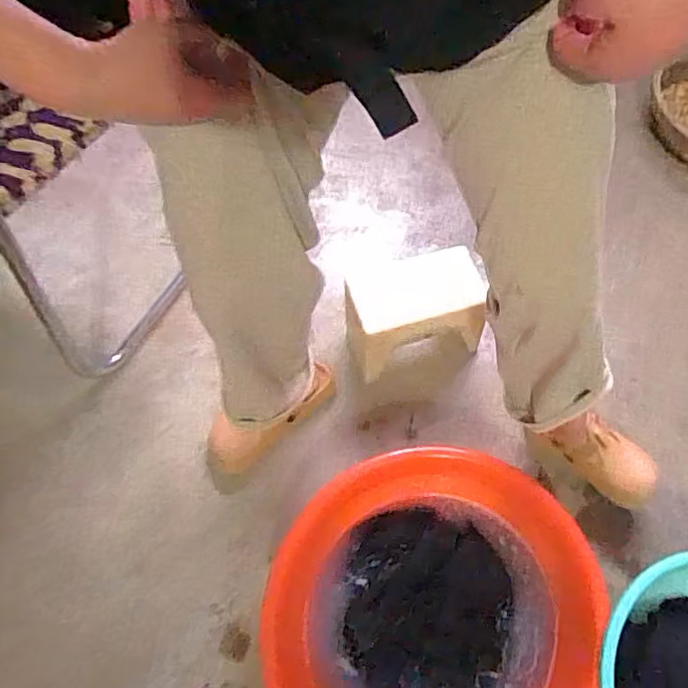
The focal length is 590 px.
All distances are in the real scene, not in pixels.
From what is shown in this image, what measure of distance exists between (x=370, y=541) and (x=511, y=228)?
56.0cm

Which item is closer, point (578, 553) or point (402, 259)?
point (578, 553)

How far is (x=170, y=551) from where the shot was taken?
3.269ft

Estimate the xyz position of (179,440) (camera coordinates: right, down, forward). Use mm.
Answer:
(-289, 175, 1118)

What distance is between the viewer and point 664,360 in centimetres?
114.3

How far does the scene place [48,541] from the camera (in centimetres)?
101.4

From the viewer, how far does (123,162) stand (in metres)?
1.32

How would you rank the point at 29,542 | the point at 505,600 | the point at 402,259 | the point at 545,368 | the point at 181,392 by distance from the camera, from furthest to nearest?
the point at 402,259 > the point at 181,392 > the point at 29,542 > the point at 505,600 > the point at 545,368

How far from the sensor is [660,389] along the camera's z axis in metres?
1.10

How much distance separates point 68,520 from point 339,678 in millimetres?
520

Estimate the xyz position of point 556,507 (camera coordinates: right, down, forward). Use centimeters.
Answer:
(32.6, 24.9, 85.7)

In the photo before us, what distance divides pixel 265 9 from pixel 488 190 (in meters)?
0.26

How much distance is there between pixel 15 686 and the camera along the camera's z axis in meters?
0.90

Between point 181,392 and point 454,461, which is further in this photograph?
point 181,392

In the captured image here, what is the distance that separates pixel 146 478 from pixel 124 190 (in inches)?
24.25

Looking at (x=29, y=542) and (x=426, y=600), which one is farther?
(x=29, y=542)

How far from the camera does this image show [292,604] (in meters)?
0.83

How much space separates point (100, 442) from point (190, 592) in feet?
1.07

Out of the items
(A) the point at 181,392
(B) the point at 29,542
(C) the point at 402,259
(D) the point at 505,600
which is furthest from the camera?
(C) the point at 402,259

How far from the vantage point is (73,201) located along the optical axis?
131.5 cm

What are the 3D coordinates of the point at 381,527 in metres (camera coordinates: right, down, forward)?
(0.064, 0.293, 0.934)

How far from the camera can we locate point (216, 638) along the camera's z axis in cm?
90.7

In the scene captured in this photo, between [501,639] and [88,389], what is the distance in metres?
0.84
